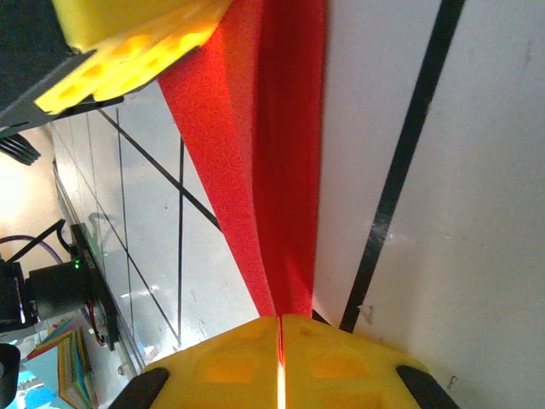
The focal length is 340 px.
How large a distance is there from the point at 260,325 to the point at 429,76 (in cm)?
6.4

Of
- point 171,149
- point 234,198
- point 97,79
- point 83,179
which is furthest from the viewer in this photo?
point 83,179

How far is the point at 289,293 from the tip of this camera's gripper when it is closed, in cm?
1.1

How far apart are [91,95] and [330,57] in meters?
0.070

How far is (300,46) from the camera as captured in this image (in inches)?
3.03

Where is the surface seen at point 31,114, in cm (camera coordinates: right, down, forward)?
(-6.2, -2.4, 8.5)

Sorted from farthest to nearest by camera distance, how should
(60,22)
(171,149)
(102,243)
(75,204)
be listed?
(75,204) → (102,243) → (171,149) → (60,22)

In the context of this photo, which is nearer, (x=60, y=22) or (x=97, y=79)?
(x=60, y=22)

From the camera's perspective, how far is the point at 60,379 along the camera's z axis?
2.200ft

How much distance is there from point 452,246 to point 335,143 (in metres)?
0.033

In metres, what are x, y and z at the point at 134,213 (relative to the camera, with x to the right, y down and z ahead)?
(-0.093, 0.004, 0.228)

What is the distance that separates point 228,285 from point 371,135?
88mm

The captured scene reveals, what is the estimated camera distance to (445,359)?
0.065 meters

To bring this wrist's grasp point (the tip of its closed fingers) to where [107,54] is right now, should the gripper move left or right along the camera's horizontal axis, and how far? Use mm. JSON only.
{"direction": "left", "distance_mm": 38}

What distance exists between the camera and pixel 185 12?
0.075 metres

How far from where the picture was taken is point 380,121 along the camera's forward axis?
2.64 inches

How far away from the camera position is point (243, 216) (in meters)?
0.111

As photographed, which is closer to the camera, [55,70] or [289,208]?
[55,70]

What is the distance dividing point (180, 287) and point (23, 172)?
1.959 ft

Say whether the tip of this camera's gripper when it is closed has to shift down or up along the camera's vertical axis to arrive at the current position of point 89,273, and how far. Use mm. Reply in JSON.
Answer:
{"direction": "down", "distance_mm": 47}

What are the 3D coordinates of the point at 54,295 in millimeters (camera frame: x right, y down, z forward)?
(-256, 102, 391)

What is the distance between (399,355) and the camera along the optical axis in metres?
0.066

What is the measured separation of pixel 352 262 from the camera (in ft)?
0.262

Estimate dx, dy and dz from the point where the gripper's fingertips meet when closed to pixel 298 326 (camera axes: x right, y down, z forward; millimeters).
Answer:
(4, -6, -12)

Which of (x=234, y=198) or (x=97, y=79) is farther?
(x=234, y=198)

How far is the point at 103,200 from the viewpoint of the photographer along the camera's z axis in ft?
1.003

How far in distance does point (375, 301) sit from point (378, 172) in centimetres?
2.9
